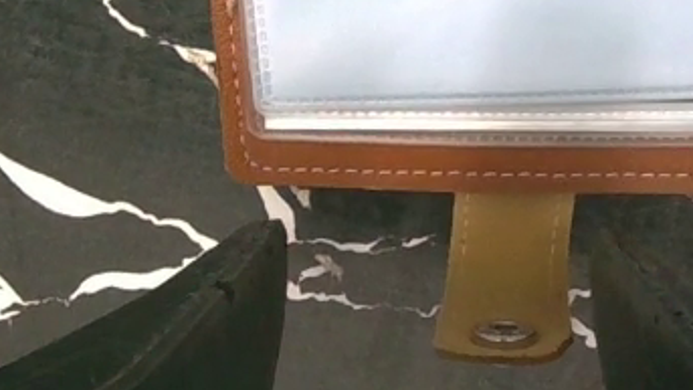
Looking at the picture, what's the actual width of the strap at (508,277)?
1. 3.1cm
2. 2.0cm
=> 2
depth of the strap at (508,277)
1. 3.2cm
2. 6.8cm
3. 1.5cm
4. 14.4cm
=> 4
